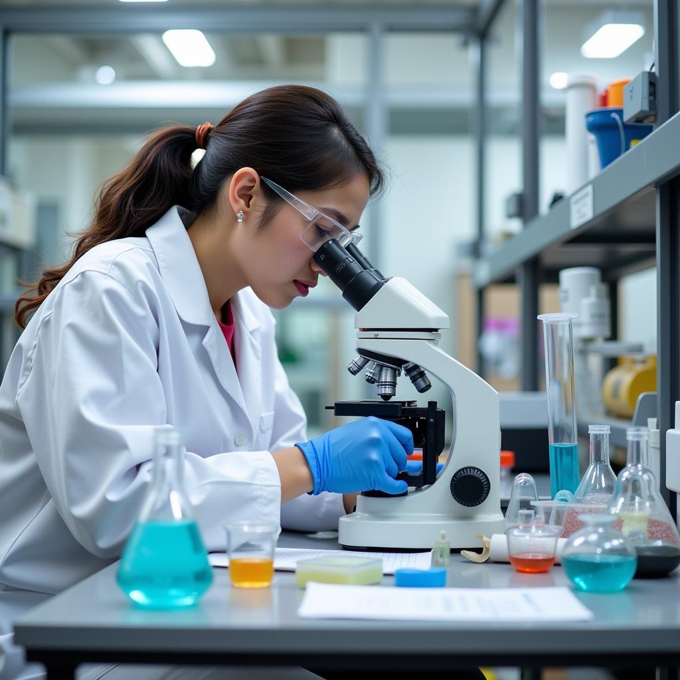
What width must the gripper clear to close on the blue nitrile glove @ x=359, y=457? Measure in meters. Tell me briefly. 0.08 m or so.
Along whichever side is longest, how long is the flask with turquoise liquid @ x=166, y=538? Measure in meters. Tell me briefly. Approximately 0.17 m.
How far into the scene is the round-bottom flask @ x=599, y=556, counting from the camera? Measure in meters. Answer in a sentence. The depth is 1.22 m.
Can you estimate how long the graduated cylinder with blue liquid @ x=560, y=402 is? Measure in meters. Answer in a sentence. I'd put the graduated cylinder with blue liquid @ x=560, y=402 at 0.22 m.
